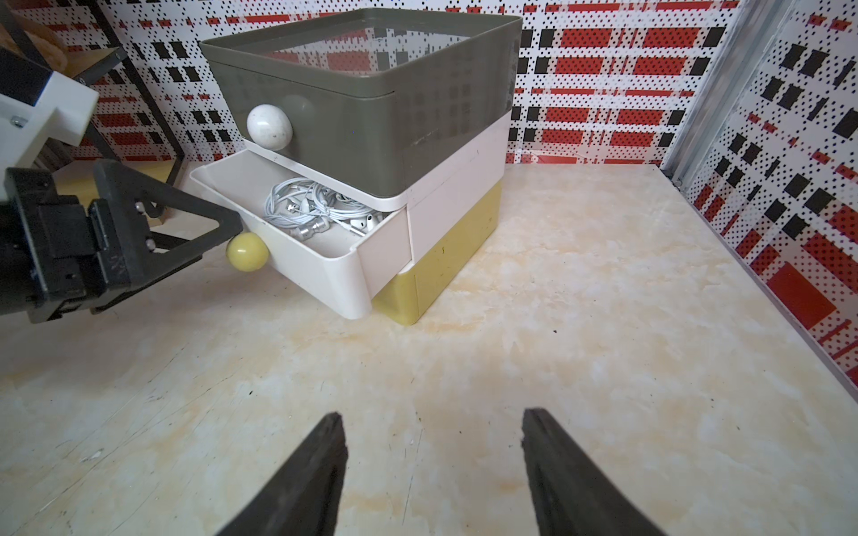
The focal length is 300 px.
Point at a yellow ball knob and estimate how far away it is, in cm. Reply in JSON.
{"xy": [246, 248], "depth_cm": 22.5}
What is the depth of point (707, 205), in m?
0.482
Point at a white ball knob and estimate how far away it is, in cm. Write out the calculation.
Location: (269, 127)
Edges: (250, 136), (288, 118)
Apparent size = sqrt((288 - 250)**2 + (136 - 118)**2) = 42 px
Real size ~ 2.8 cm
Depth = focal length * real size / apparent size = 300 * 2.8 / 42 = 20.0 cm
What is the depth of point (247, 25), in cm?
46.4
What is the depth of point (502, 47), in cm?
25.4
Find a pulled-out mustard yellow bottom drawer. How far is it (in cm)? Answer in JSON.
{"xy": [406, 296], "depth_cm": 27.7}
